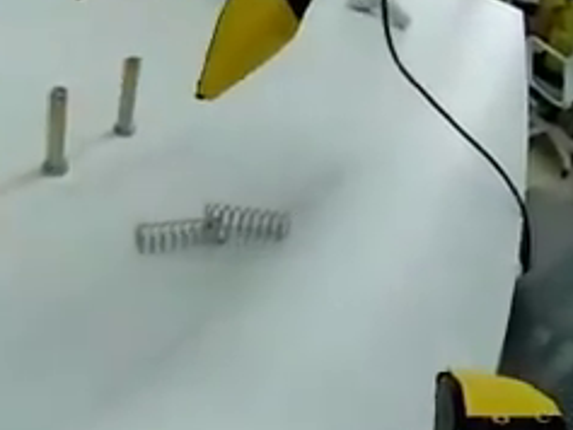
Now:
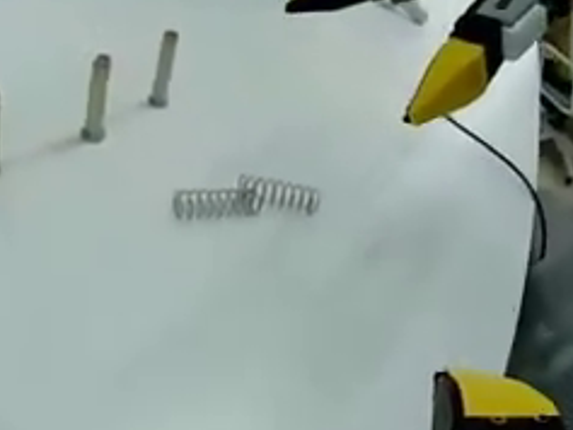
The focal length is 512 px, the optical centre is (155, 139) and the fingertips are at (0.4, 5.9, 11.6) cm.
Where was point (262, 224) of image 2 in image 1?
[230, 253]
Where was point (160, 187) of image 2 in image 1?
[124, 220]
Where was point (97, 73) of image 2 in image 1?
[55, 106]
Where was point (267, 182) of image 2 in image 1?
[234, 209]
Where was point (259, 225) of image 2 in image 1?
[227, 254]
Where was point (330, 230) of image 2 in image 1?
[300, 255]
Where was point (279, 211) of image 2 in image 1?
[246, 239]
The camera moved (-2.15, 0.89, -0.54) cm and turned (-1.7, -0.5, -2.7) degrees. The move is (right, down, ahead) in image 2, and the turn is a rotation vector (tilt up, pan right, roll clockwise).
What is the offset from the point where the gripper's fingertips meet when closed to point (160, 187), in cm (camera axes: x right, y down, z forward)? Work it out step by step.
Same point in image 1: (124, 220)
Lens distortion: small
Without the rotation = (124, 220) rotated by (1.7, 0.5, 2.7) degrees = (125, 203)
Parallax in x = 125 - 160 = -35 px
Pixels from centre = 125 - 155 = -30 px
Depth = (focal length * move right - pixels from centre * move ahead) / parallax = (512 * (-2.15) - (-30) * (-0.54)) / (-35) = (-1100.8 - 16.2) / (-35) = -1117 / (-35) = 31.9 cm
Right of the camera = (x - centre x) * depth / focal length = (160 - 155) * 31.9 / 512 = 0.3 cm
Down from the camera = (y - centre y) * depth / focal length = (187 - 139) * 31.9 / 512 = 3.0 cm
Offset = (right, down, depth) - fingertips = (0.3, 3.0, 31.9) - (0.4, 5.9, 11.6) = (-0.1, -2.9, 20.3) cm
Between the fingers? no
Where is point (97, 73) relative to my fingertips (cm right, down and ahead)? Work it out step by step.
Same point in image 1: (55, 106)
Lens distortion: small
Without the rotation = (55, 106) rotated by (1.7, 0.5, 2.7) degrees = (61, 86)
Parallax in x = 61 - 97 = -36 px
Pixels from centre = 61 - 155 = -94 px
Depth = (focal length * move right - pixels from centre * move ahead) / parallax = (512 * (-2.15) - (-94) * (-0.54)) / (-36) = (-1100.8 - 50.76) / (-36) = -1151.56 / (-36) = 32.0 cm
Right of the camera = (x - centre x) * depth / focal length = (97 - 155) * 32.0 / 512 = -3.6 cm
Down from the camera = (y - centre y) * depth / focal length = (73 - 139) * 32.0 / 512 = -4.1 cm
Offset = (right, down, depth) - fingertips = (-3.6, -4.1, 32.0) - (0.4, 5.9, 11.6) = (-4.0, -10.0, 20.4) cm
Between the fingers? no
